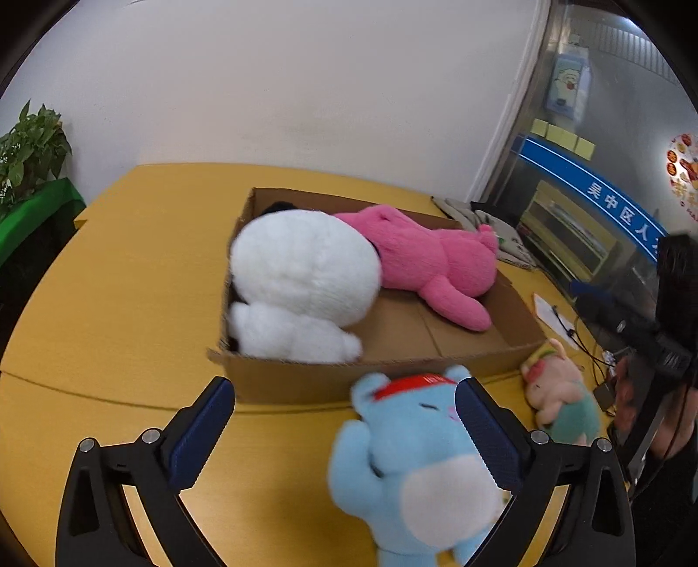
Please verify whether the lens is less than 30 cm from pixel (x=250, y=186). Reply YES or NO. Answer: NO.
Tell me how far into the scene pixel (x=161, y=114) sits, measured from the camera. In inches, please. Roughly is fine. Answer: 21 in.
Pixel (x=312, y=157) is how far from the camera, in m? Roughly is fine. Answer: 0.80 m.
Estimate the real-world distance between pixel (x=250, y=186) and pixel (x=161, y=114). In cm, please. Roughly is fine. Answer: 44 cm.
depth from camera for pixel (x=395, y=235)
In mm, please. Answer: 364 mm.
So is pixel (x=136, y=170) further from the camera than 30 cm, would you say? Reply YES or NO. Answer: YES.
